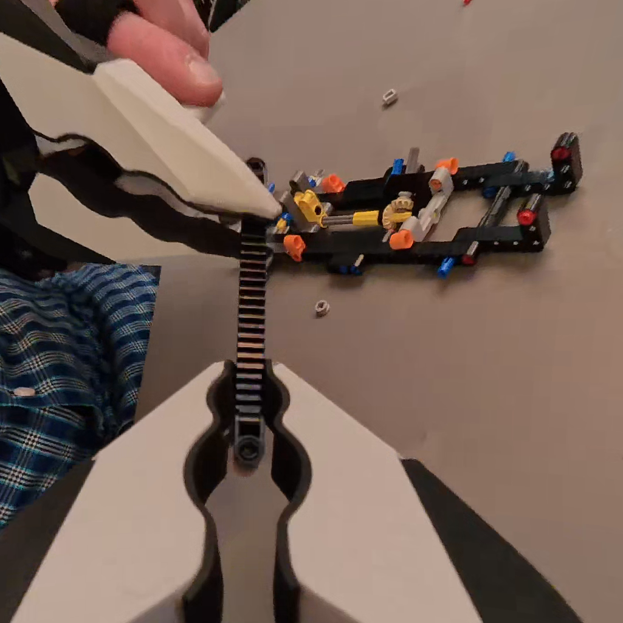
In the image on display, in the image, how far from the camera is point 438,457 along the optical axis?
190 mm

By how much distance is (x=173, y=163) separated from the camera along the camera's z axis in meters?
0.154

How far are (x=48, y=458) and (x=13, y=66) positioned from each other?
180mm

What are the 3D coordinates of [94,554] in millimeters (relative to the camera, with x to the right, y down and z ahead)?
(-33, 36, 65)

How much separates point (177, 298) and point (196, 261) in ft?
0.112

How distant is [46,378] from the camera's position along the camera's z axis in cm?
25.5

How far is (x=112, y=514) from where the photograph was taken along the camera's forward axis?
7.3 cm

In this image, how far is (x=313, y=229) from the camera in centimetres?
31.0

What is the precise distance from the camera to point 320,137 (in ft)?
1.280

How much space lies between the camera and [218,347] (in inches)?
12.09

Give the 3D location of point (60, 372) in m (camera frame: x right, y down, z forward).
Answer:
(-0.145, 0.035, 0.264)

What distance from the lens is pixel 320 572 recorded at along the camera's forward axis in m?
0.067

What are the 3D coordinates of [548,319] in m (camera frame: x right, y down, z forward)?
(0.090, 0.006, 0.206)

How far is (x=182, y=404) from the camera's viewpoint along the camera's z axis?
10.5cm
